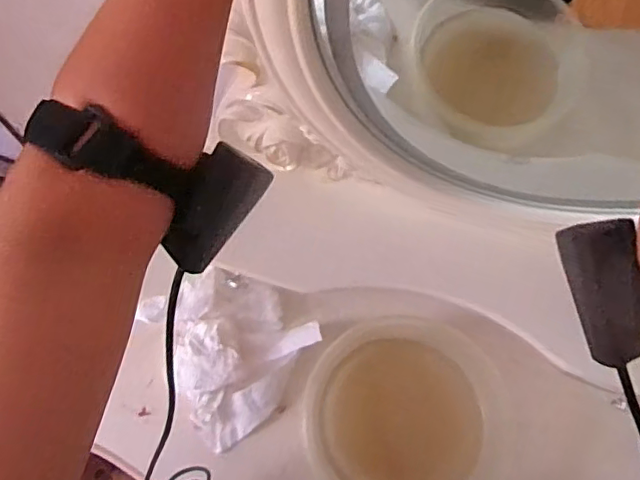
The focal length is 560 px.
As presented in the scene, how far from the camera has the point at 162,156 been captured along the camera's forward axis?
0.833 ft

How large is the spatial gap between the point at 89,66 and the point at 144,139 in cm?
4.0

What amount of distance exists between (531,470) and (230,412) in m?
0.381

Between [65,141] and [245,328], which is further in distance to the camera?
[245,328]

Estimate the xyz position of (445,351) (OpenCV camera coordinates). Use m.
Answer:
(0.167, 0.149, 0.764)

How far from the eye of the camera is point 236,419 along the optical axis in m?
0.748

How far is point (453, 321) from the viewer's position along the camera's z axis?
0.760 meters

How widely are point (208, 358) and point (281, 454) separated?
159 mm

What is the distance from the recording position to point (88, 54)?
243mm

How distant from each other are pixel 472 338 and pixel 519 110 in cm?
38.0

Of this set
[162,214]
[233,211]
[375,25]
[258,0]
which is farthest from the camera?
[375,25]

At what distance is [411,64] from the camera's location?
0.846 m

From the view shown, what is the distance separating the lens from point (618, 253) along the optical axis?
272 millimetres

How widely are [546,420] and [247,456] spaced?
1.245ft

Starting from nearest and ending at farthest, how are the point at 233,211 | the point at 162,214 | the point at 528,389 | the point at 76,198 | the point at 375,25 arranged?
the point at 76,198, the point at 162,214, the point at 233,211, the point at 528,389, the point at 375,25

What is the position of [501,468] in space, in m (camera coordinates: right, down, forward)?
(0.224, 0.284, 0.715)

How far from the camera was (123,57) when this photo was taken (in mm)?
242

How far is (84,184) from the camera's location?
235mm

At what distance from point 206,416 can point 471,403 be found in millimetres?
346

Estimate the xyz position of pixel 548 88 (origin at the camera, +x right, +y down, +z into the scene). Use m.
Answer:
(0.341, -0.227, 0.868)

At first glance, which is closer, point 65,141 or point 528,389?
point 65,141

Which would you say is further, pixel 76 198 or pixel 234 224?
pixel 234 224

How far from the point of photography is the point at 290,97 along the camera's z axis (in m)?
0.544
